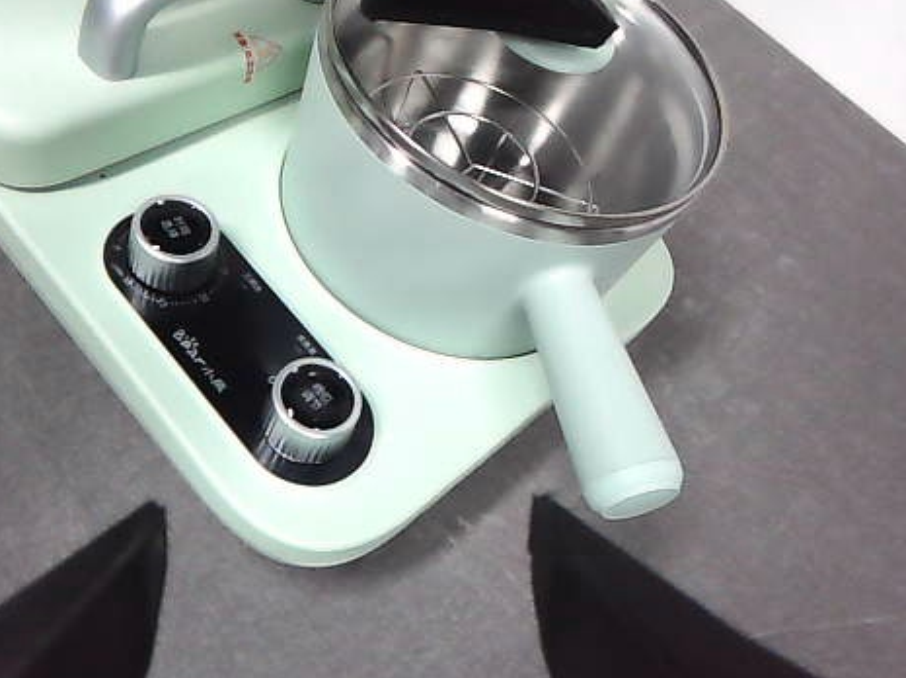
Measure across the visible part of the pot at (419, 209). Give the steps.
Physical size ~ 15.0 cm
Opposite edges: (282, 193), (659, 237)
Apparent size = sqrt((659 - 282)**2 + (237 - 193)**2) = 380 px
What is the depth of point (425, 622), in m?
0.351
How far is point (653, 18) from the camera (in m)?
0.358
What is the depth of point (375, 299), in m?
0.343
